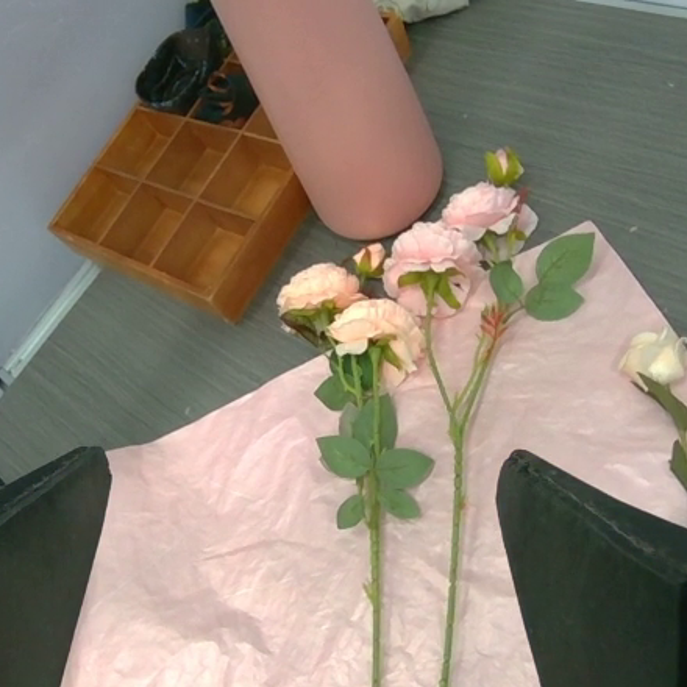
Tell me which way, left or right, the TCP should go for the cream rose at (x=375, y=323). Right
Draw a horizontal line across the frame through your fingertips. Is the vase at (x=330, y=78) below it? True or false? False
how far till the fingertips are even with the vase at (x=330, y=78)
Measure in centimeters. 37.6 cm
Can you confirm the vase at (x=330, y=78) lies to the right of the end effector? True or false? True
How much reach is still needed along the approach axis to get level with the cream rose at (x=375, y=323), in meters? 0.289 m
